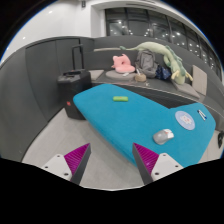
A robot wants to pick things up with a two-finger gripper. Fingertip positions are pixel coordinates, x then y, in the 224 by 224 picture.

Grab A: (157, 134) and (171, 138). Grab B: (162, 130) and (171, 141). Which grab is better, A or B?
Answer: B

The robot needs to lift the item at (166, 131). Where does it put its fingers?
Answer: [[156, 131], [163, 144]]

